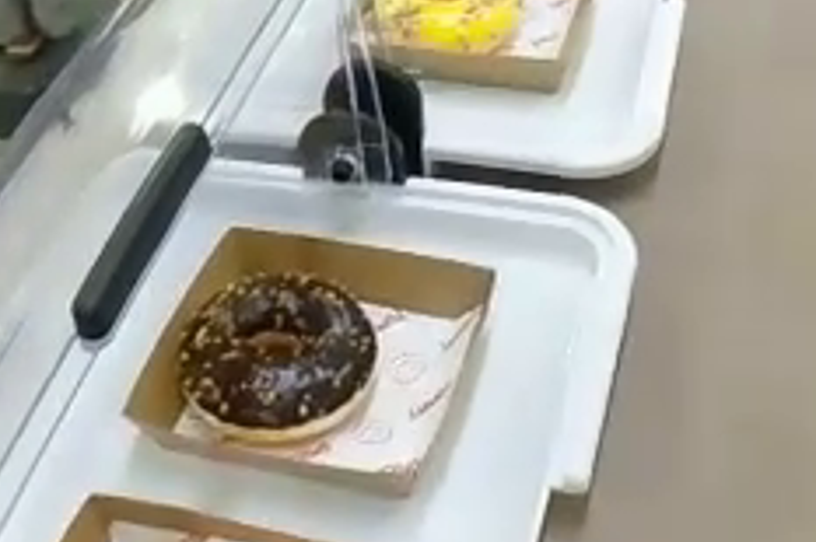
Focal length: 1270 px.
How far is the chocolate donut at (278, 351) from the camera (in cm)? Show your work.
Real size ~ 9.1 cm
Edges: (180, 358), (376, 358)
Size in the image = 376 - 180 = 196 px
Depth = focal length * real size / size in the image = 1270 * 9.1 / 196 = 59.0 cm
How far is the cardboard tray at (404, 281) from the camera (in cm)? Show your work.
Real size ~ 14.3 cm
Edges: (165, 324), (463, 386)
Size in the image = sqrt((463 - 165)**2 + (386 - 324)**2) = 304 px
Depth = focal length * real size / size in the image = 1270 * 14.3 / 304 = 59.7 cm
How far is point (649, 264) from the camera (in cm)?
64.4
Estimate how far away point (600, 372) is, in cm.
56.6
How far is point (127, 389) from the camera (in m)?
0.608
